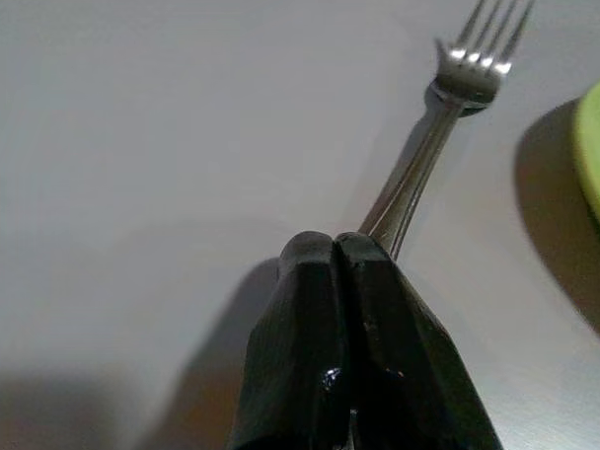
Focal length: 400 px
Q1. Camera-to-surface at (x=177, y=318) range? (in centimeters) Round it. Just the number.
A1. 11

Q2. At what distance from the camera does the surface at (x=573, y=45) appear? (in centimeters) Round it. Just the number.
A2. 17

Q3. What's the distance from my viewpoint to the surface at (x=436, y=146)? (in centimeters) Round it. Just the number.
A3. 14

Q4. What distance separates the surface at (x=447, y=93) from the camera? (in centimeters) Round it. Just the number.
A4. 15

